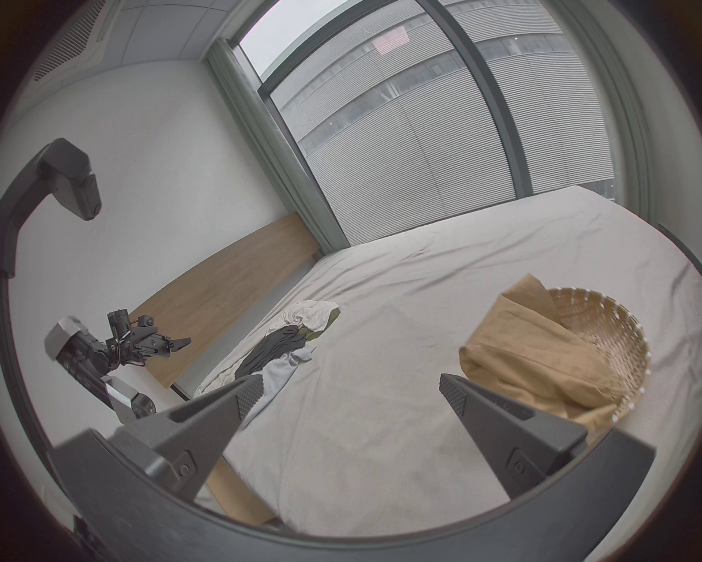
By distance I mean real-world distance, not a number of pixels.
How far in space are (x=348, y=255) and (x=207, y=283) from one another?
0.93m

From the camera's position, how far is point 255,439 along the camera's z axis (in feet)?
1.22

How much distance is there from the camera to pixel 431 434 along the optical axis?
250 mm

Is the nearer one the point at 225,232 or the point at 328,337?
the point at 328,337

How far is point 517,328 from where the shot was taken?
0.20 meters

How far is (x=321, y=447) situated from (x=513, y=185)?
157.2 centimetres

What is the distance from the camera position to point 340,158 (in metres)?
1.29

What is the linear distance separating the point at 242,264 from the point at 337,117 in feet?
4.06

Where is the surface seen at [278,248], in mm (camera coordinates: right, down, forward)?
(-535, -251, 1346)

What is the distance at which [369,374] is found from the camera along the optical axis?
432 mm

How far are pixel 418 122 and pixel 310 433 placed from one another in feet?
5.14

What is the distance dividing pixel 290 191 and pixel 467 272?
140.9cm

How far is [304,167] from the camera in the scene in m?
1.35

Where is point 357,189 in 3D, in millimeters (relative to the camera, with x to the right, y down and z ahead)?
(54, -712, 1369)

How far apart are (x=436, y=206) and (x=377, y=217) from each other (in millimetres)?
442

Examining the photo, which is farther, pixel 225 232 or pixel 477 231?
pixel 225 232

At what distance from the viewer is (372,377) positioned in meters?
0.42

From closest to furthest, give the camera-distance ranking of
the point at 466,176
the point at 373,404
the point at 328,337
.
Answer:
1. the point at 373,404
2. the point at 328,337
3. the point at 466,176

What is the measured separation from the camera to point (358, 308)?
2.296 feet

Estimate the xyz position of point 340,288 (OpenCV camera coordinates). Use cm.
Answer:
(-5.0, 2.9, 92.7)

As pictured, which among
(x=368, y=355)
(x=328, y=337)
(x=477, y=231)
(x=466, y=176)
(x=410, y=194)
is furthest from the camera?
(x=410, y=194)

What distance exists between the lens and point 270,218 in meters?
1.42

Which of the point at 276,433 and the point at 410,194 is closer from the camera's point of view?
the point at 276,433
